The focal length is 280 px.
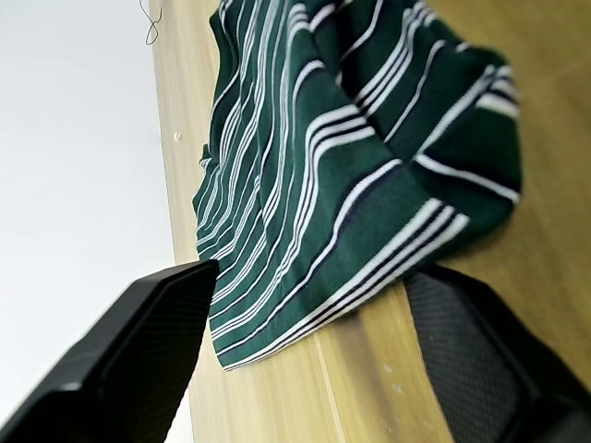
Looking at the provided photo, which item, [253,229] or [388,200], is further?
[253,229]

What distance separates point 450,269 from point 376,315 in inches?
1.47

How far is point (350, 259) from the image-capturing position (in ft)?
0.34

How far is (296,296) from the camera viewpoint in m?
0.15

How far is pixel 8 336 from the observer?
0.54 metres

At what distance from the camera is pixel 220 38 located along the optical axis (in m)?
0.23

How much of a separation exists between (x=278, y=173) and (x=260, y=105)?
58mm

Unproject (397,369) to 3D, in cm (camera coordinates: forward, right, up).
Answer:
(10.0, 3.5, -4.6)

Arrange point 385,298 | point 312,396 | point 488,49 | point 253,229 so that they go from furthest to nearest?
1. point 253,229
2. point 312,396
3. point 385,298
4. point 488,49

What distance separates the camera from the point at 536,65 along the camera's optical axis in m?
0.07

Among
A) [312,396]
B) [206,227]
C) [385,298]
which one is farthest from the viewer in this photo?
[206,227]

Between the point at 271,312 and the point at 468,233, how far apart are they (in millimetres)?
132

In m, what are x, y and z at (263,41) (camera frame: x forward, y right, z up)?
(0.177, -0.023, 0.126)

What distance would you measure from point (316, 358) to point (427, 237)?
0.305ft

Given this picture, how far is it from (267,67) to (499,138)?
15.1 centimetres

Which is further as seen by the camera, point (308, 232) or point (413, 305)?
point (308, 232)

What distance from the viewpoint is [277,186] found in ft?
0.56

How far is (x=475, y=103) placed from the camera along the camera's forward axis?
7.5 cm

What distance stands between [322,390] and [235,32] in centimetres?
25.4

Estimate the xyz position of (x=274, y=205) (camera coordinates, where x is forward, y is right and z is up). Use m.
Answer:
(0.174, -0.016, 0.022)

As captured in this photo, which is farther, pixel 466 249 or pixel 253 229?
pixel 253 229

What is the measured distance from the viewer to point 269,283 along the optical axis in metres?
0.18

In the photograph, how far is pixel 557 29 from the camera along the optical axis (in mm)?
61
